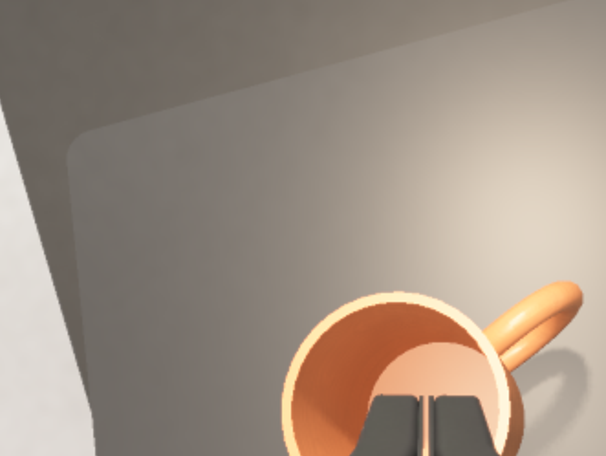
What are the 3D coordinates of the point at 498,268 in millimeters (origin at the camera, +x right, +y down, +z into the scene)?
(84, 17, 338)

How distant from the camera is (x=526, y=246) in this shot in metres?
0.34

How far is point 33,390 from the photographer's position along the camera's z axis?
129.4 cm

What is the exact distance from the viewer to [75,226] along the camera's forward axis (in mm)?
407

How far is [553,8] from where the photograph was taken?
0.36 meters

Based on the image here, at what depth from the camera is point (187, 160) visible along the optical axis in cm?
39.8

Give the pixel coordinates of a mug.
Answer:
[412,363]

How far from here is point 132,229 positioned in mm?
397

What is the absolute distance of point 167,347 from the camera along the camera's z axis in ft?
1.23

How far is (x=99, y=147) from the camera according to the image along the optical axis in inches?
16.31

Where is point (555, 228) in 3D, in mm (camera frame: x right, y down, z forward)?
(108, 0, 335)
